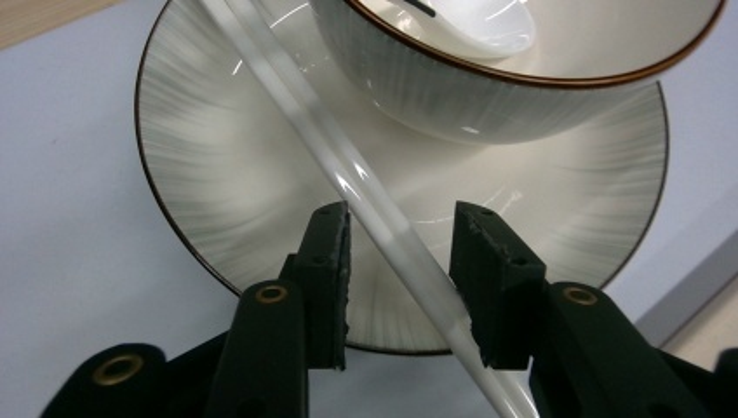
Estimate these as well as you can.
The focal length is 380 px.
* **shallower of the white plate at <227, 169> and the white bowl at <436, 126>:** the white bowl
